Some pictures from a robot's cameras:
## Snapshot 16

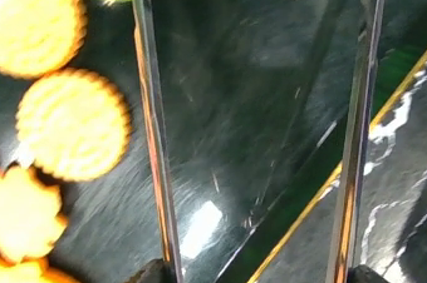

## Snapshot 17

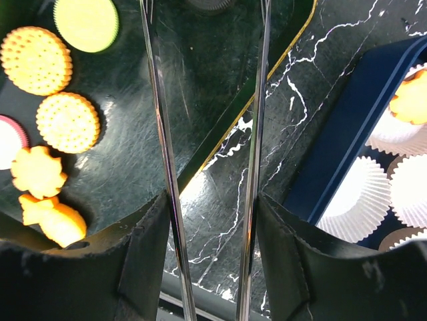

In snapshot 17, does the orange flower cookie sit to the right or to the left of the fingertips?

Left

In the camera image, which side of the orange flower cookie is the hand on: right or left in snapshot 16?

Right

